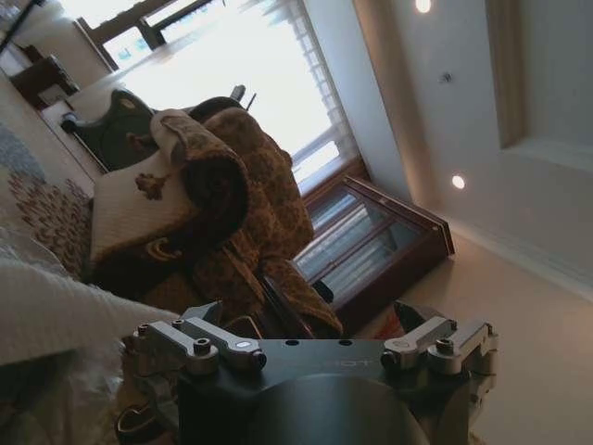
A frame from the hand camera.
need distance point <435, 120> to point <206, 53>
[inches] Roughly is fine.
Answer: 92 in
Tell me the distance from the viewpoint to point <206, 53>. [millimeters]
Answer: 3639 mm
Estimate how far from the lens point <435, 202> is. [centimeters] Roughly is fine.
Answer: 421 cm
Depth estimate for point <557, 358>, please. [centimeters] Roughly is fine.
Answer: 256 cm
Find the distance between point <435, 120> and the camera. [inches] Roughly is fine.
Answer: 131 in
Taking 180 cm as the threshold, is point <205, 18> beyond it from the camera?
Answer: yes
